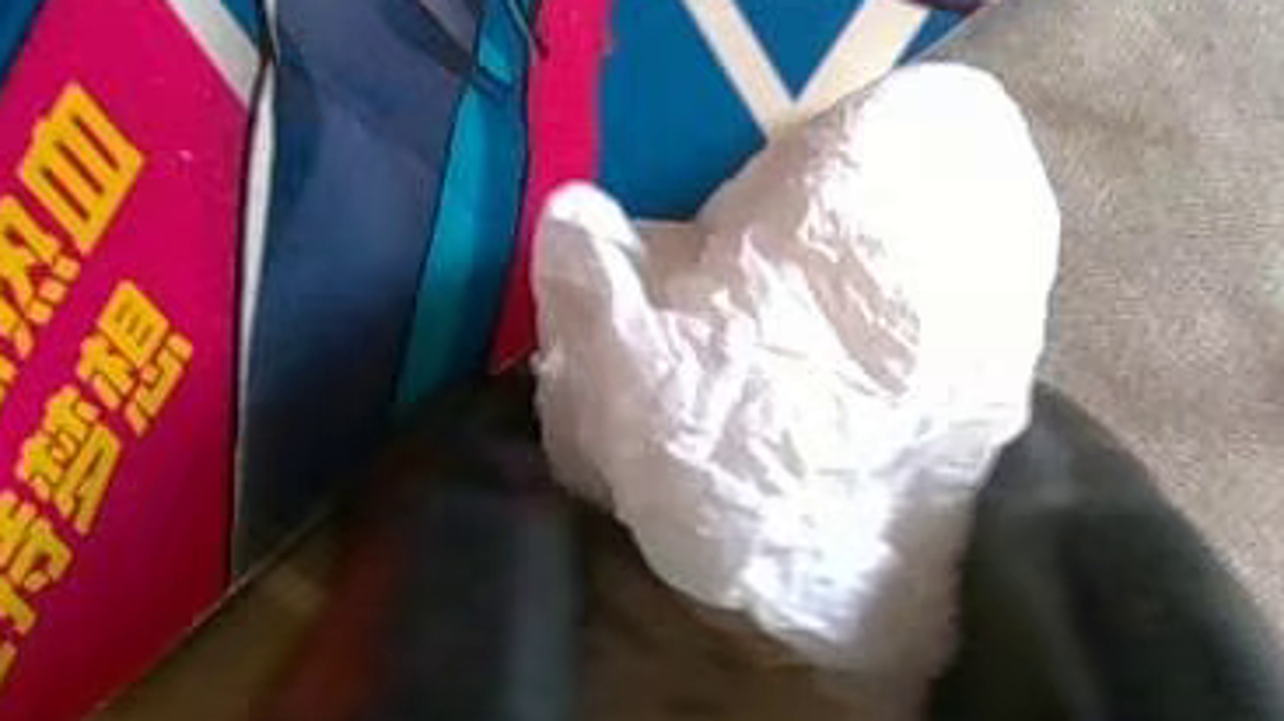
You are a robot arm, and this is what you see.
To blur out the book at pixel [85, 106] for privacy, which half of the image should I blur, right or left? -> Left.
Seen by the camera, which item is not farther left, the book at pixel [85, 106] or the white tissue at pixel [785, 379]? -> The white tissue.
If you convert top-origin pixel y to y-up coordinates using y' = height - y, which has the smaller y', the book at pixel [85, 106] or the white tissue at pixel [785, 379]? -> The white tissue.
